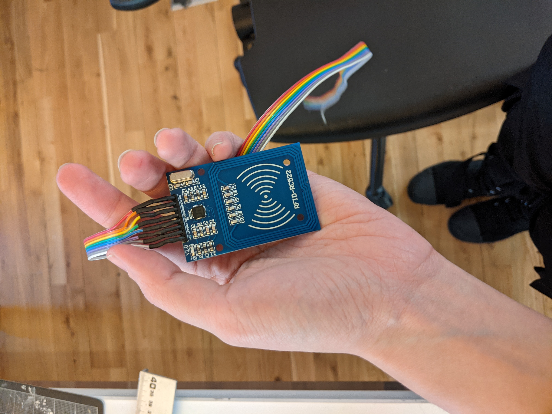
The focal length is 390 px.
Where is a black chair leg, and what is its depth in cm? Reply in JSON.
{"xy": [377, 175], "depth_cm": 80.8}
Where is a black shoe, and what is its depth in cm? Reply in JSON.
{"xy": [453, 182], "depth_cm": 83.2}
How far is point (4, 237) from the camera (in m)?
1.066
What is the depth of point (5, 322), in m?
1.065
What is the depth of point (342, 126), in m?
0.524
